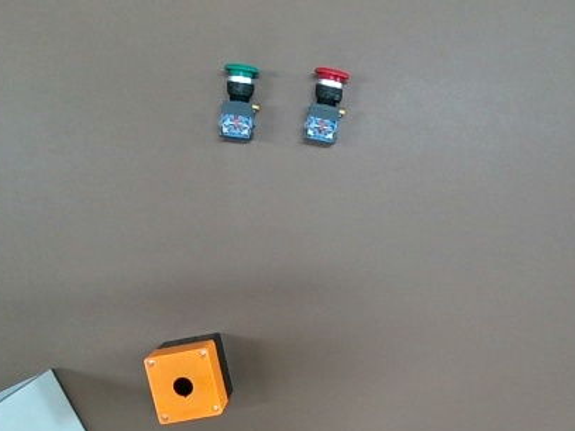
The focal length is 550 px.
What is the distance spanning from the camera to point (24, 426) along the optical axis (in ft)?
1.913

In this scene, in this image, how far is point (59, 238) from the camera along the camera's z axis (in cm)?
67.3

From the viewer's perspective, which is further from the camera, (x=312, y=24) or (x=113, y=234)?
(x=113, y=234)

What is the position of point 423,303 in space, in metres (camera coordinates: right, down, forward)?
(0.160, 0.104, 0.625)

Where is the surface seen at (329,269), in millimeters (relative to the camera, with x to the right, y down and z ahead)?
(49, 64, 636)

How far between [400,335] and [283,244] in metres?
0.176

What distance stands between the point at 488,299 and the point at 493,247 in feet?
0.204

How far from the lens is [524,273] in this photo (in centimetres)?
60.9

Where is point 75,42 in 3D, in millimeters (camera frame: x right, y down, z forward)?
(-235, -192, 655)

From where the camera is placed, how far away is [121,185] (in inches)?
25.96

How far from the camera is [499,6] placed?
595 millimetres

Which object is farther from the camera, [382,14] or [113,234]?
[113,234]

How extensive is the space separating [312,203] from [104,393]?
0.347 meters

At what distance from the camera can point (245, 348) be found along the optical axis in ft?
2.147

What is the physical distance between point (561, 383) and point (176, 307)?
1.548ft

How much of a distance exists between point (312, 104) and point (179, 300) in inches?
10.88

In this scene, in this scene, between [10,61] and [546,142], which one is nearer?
[546,142]

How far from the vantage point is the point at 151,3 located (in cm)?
64.1

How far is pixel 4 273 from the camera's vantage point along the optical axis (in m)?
0.683

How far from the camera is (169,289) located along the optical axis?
26.01 inches

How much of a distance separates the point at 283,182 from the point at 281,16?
0.182 m
